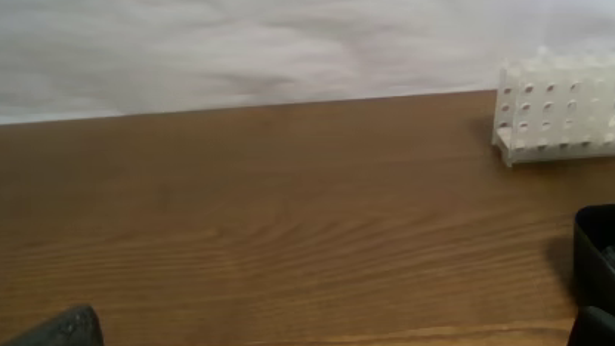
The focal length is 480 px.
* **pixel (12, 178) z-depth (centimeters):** 53
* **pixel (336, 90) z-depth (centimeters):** 63
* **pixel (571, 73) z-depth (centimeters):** 42
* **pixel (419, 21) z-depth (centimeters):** 58
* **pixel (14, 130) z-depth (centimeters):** 64
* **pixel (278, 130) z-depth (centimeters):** 57
